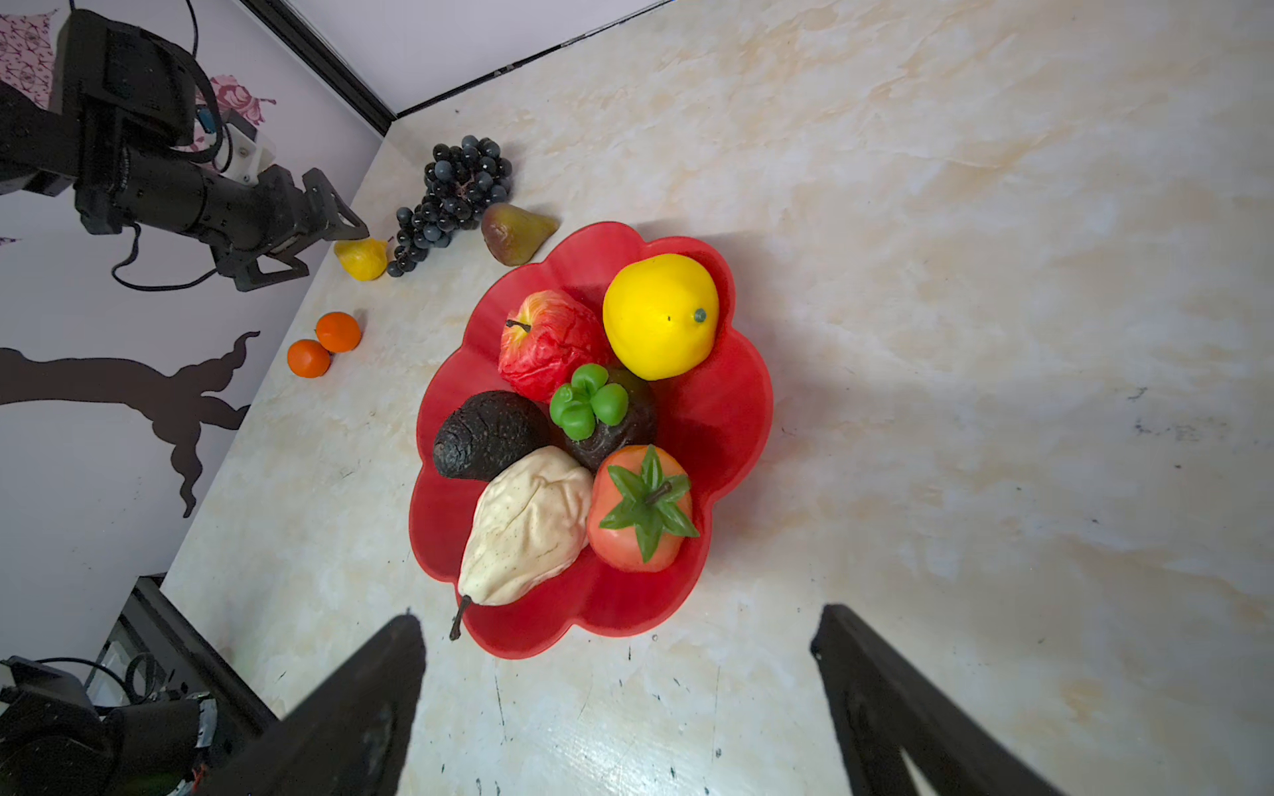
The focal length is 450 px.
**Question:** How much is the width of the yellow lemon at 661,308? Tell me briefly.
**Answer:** Maybe 6.3 centimeters.

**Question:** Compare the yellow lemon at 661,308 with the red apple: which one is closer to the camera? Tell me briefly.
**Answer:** Pretty sure it's the yellow lemon.

